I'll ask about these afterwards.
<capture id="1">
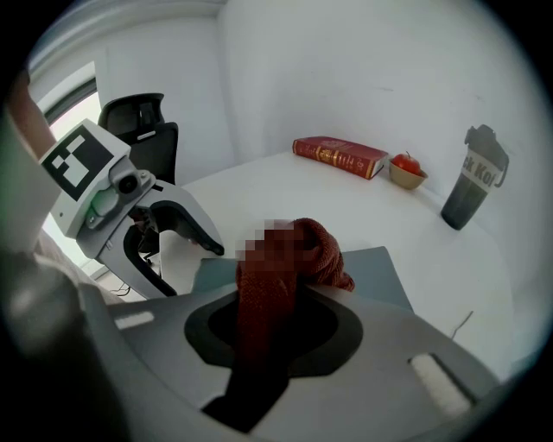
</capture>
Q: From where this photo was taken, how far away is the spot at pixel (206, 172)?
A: 1189 millimetres
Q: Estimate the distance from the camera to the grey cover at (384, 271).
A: 111 millimetres
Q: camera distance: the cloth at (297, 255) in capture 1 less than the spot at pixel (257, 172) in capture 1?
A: yes
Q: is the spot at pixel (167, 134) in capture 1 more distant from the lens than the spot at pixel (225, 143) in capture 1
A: no
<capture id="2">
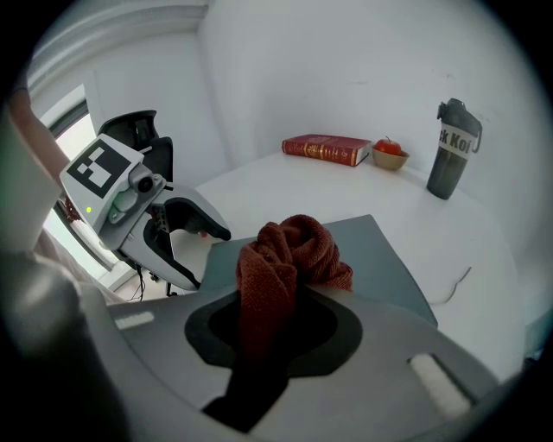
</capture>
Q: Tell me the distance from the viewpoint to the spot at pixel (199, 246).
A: 182 millimetres
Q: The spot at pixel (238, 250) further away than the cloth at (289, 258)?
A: yes
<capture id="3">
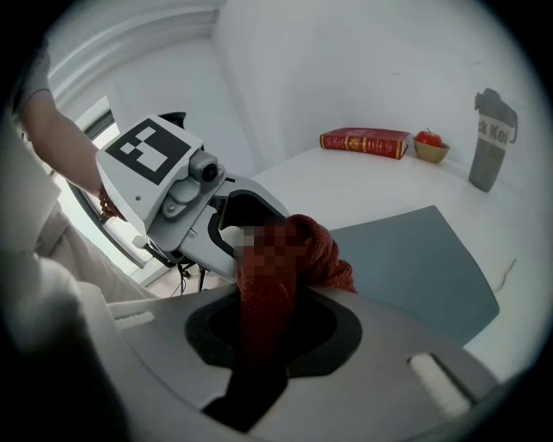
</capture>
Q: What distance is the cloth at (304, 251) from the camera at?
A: 100 millimetres
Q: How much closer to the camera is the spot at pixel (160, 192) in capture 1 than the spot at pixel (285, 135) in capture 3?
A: 681 millimetres
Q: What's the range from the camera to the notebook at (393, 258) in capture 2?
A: 111 millimetres
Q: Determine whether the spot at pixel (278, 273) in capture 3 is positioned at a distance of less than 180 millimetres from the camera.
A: yes
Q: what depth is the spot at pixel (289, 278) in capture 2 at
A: 83 millimetres
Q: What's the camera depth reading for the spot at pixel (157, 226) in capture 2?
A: 173 millimetres
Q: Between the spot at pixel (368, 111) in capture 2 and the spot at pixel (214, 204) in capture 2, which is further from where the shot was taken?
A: the spot at pixel (368, 111) in capture 2
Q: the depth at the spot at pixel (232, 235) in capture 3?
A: 218 millimetres
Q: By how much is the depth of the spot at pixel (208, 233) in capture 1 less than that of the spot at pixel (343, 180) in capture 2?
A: 132 millimetres
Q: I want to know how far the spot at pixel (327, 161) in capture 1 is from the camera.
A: 357 millimetres
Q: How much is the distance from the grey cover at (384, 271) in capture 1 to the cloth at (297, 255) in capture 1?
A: 104 millimetres
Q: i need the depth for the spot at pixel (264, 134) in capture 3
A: 953 millimetres
